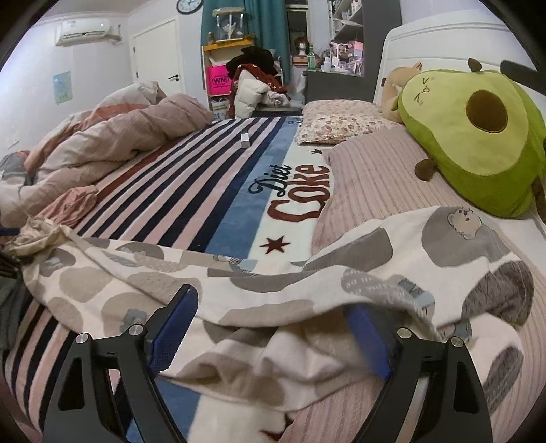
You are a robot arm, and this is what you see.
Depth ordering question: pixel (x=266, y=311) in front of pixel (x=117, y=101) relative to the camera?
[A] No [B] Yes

[B]

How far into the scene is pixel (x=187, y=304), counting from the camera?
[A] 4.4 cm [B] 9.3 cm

[B]

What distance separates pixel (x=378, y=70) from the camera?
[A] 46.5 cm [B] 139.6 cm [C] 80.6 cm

[C]

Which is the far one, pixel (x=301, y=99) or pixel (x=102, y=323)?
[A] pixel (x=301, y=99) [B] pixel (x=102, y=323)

[A]

